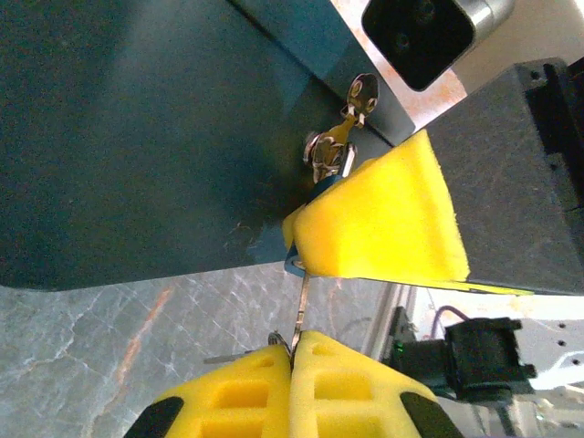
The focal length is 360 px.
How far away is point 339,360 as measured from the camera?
0.076 metres

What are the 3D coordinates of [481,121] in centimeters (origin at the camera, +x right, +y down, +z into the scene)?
(4.8, -2.4, 8.7)

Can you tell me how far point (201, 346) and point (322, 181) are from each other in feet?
0.459

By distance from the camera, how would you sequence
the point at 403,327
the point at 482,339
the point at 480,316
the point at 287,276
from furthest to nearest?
the point at 480,316 → the point at 403,327 → the point at 482,339 → the point at 287,276

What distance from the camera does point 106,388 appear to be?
15.8 cm

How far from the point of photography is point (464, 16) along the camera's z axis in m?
0.121

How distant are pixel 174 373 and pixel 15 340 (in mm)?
79

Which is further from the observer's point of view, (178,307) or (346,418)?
(178,307)

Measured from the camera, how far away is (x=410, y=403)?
0.197 feet

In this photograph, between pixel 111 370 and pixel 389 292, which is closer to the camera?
pixel 111 370

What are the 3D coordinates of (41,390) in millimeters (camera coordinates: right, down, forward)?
(-96, 66, 138)

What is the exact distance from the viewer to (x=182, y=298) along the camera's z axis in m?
0.208

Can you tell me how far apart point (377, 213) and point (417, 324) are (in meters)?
0.588

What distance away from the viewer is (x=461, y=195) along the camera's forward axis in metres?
0.083

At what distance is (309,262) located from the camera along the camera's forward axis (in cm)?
8.6

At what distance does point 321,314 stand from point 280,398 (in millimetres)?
284

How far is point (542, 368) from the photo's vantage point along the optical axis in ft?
1.144

